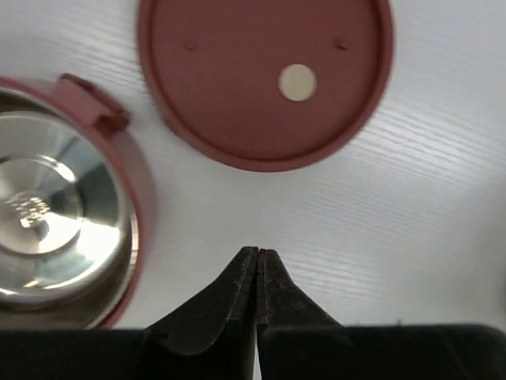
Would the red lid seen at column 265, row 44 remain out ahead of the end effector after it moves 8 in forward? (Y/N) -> N
